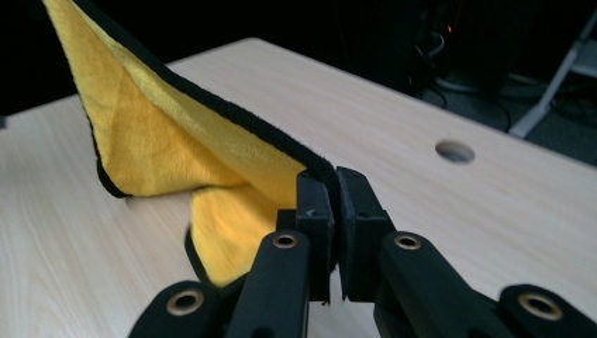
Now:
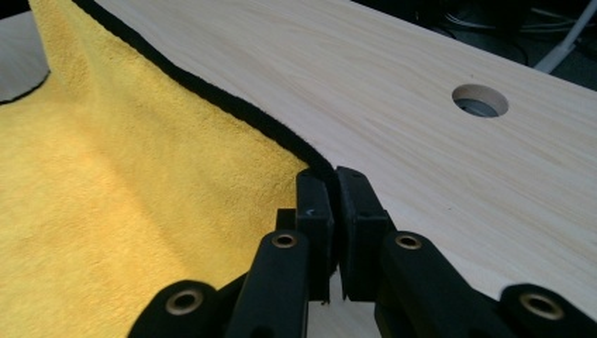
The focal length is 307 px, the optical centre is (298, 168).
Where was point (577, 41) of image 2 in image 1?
[552, 103]
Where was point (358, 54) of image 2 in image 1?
[366, 117]
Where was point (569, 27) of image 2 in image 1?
[542, 91]
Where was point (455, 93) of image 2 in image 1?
[438, 146]
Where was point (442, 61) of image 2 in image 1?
[428, 123]
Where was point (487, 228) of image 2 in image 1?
[461, 235]
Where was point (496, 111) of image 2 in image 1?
[467, 159]
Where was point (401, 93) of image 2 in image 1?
[399, 146]
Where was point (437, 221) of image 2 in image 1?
[426, 230]
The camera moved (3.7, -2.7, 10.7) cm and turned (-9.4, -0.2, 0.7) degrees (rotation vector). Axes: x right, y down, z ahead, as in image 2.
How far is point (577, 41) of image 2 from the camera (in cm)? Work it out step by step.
Match in image 1: (552, 103)
Lens distortion: small
With the camera's turn undone = (552, 103) rotated by (9.4, 0.2, -0.7) degrees = (566, 44)
Shift in x = 566 - 577 = -11 px
Pixels from centre = 566 - 298 = 268 px
Depth = (focal length × move right - pixels from centre × move ahead) / shift = (307 × 3.7 - 268 × 10.7) / (-11) = (1135.9 - 2867.6) / (-11) = -1731.7 / (-11) = 157.4 cm
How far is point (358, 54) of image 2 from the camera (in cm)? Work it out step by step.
Match in image 1: (366, 117)
Lens distortion: small
With the camera's turn undone = (366, 117) rotated by (9.4, 0.2, -0.7) degrees = (369, 62)
Shift in x = 369 - 358 = 11 px
Pixels from centre = 369 - 298 = 71 px
Depth = (focal length × move right - pixels from centre × move ahead) / shift = (307 × 3.7 - 71 × 10.7) / 11 = (1135.9 - 759.7) / 11 = 376.2 / 11 = 34.2 cm
